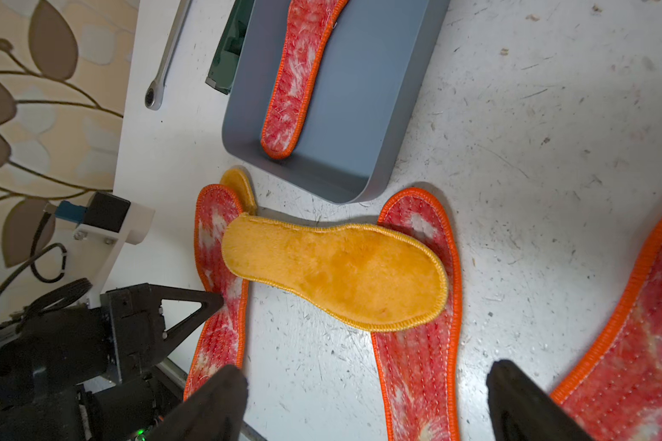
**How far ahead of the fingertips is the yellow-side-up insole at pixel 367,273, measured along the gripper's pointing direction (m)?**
~0.122 m

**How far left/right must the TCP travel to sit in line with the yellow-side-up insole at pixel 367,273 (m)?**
0.004 m to the right

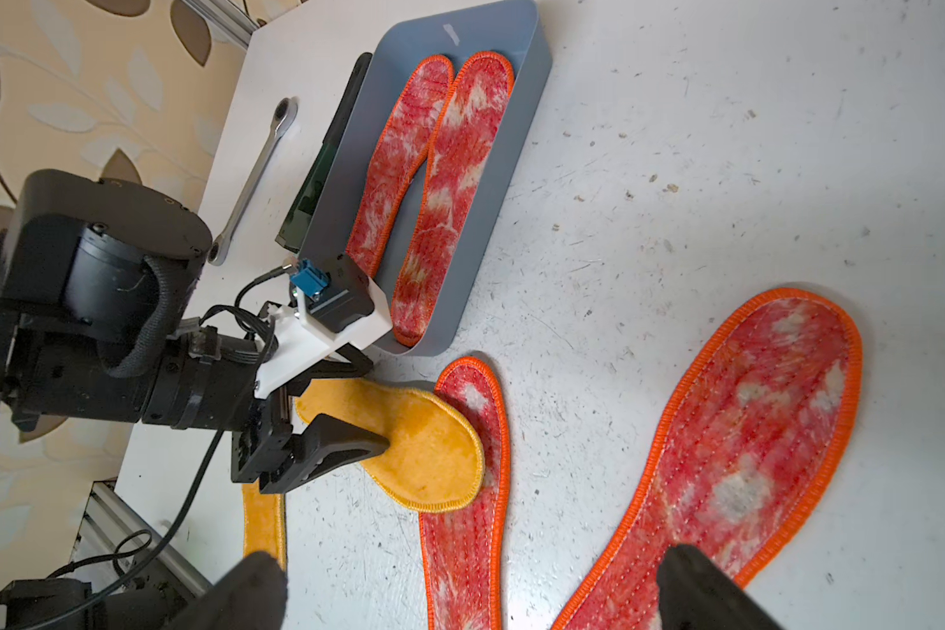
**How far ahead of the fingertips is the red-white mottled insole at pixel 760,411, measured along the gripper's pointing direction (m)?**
~0.112 m

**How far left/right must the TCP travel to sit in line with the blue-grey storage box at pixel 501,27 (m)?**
0.028 m to the right

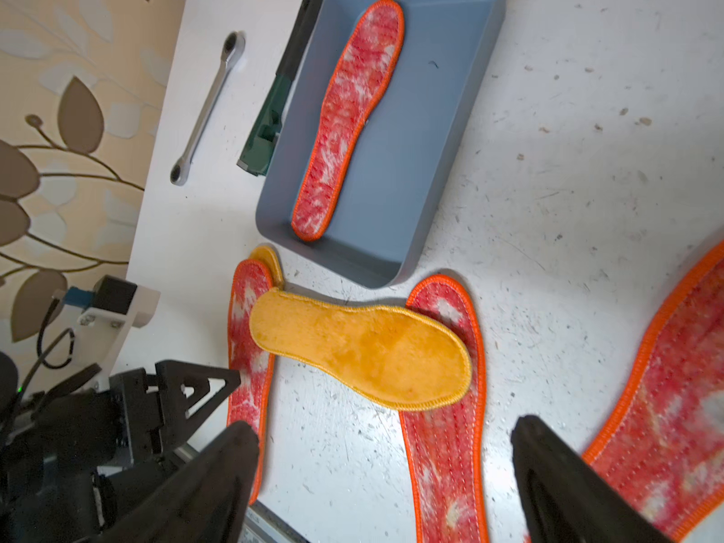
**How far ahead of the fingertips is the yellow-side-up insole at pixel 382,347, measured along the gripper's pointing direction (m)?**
~0.142 m

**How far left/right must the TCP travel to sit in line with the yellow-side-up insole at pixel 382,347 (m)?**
0.002 m to the right

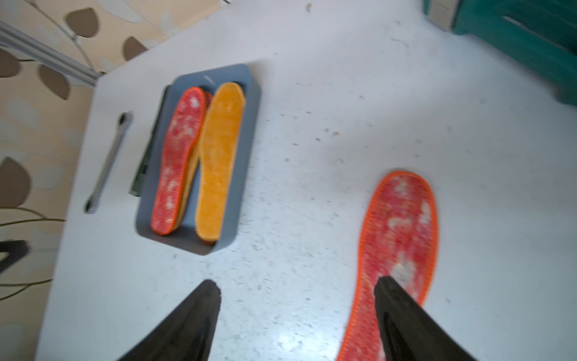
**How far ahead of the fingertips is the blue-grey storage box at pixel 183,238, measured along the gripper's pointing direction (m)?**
~0.194 m

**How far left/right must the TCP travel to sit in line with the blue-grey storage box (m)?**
0.185 m to the left

